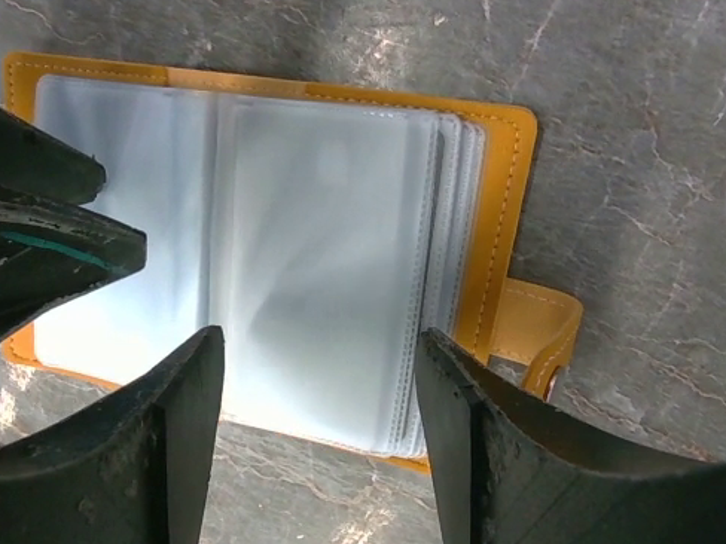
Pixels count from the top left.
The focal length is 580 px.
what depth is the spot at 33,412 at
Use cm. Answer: 21.5
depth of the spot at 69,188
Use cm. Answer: 16.5
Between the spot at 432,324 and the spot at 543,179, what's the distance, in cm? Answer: 4.6
